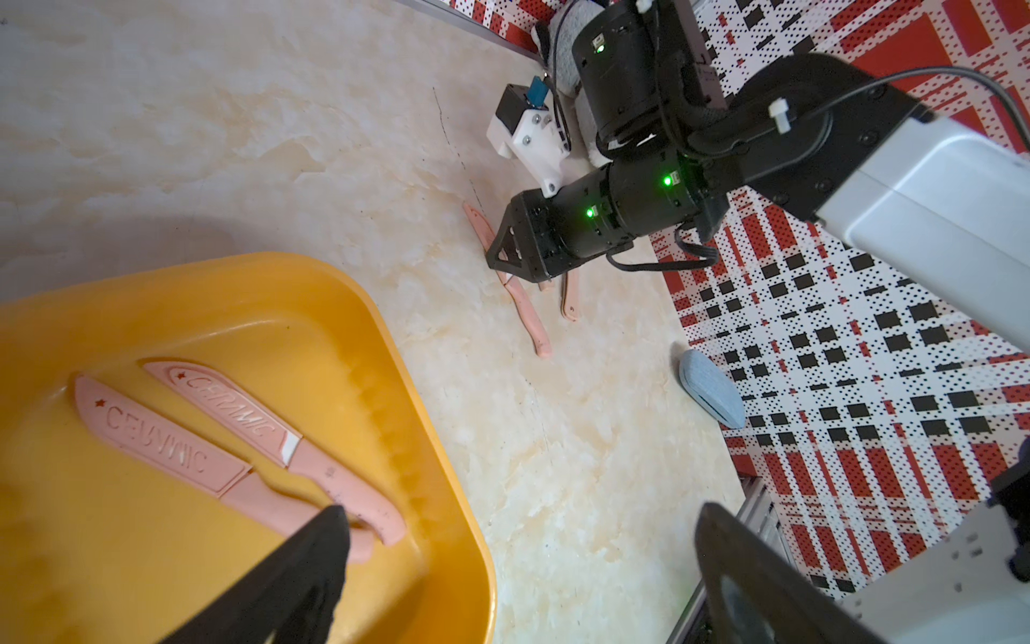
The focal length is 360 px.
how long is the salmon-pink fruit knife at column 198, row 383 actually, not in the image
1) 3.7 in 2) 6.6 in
2
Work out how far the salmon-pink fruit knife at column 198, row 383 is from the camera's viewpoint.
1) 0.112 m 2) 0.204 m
2
